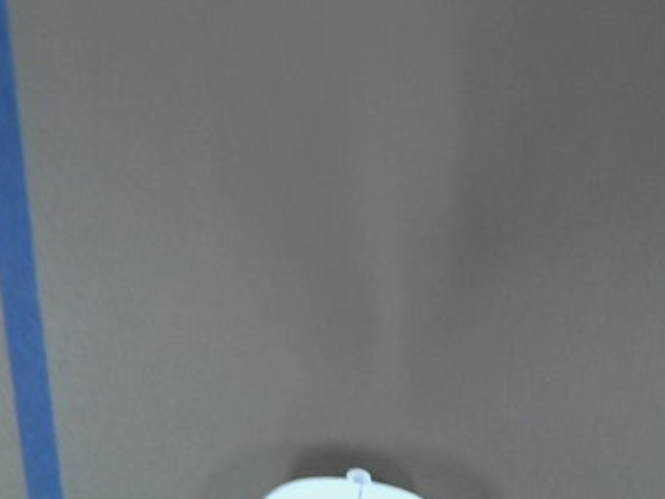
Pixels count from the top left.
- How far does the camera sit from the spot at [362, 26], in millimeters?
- 177 millimeters
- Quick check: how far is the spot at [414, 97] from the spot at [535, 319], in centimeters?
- 6.2 centimeters
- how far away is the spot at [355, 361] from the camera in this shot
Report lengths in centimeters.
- 20.4 centimeters
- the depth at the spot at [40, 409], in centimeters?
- 21.4 centimeters
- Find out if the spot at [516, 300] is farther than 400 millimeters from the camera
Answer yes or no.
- no
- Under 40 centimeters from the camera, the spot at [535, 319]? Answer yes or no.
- yes
